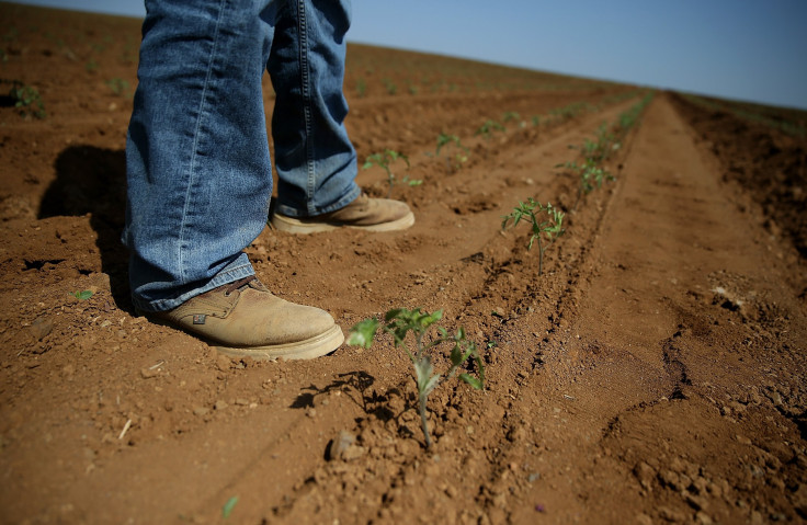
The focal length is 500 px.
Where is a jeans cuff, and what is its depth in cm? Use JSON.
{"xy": [186, 295], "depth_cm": 60.7}
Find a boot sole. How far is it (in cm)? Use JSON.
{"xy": [333, 226], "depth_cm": 97.7}
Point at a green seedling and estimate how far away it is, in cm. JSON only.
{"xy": [422, 350], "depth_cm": 55.2}
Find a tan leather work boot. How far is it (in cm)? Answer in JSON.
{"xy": [254, 322], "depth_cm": 61.7}
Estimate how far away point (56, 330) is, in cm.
62.4
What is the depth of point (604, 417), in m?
0.60
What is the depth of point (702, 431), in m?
0.59
